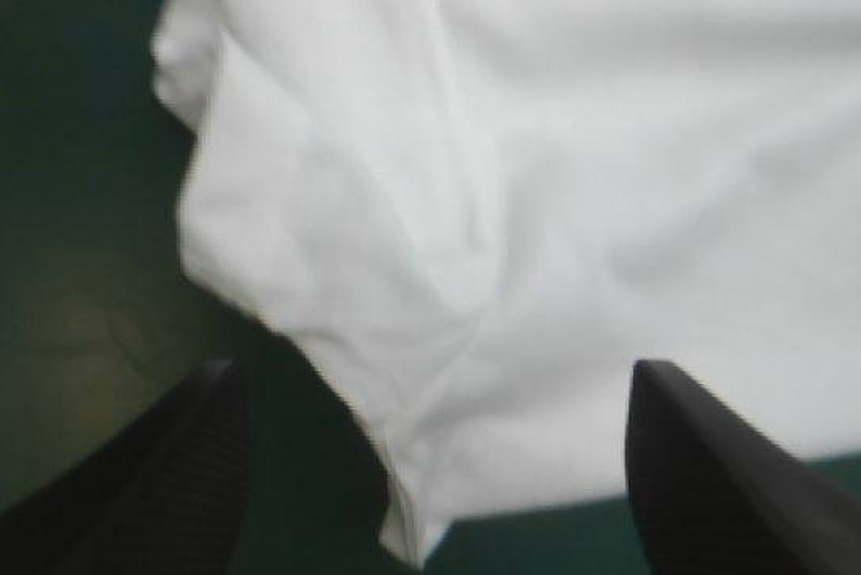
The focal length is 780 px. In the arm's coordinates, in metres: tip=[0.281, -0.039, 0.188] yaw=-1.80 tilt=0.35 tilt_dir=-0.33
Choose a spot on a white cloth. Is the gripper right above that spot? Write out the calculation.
White cloth: pixel (545, 128)
Spot straight below the gripper: (433, 331)
Error right in the picture ≈ 0.033 m
Error up in the picture ≈ 0.051 m
Picture right, in the arm's axes = (cos(yaw), sin(yaw)) = (cos(-1.80), sin(-1.80)) = (-0.227, -0.974)
Picture up, in the arm's axes = (-sin(yaw), cos(yaw)) = (0.974, -0.227)
Move = error right * picture right + error up * picture up = 0.033 * (-0.227, -0.974) + 0.051 * (0.974, -0.227) = (0.042, -0.044) m
New position = tip + move = (0.281, -0.039) + (0.042, -0.044) = (0.323, -0.083) m
Distance to move = sqrt(0.042^2 + (-0.044)^2) = 0.061 m
Lined up (within 0.02 m)? 0.061 >= 0.02, so no
